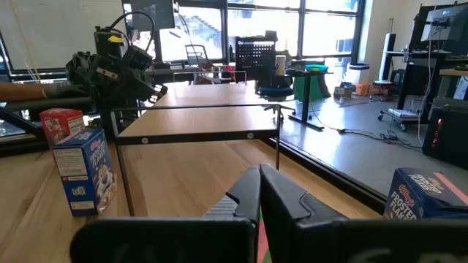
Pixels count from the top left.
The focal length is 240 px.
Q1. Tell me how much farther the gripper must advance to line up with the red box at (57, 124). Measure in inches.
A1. ~11.6 in

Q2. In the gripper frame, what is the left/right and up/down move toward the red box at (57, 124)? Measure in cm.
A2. 32.8 cm to the left and 7.6 cm down

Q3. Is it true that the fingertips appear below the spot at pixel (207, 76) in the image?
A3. yes

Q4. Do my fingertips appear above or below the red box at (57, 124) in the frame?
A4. below

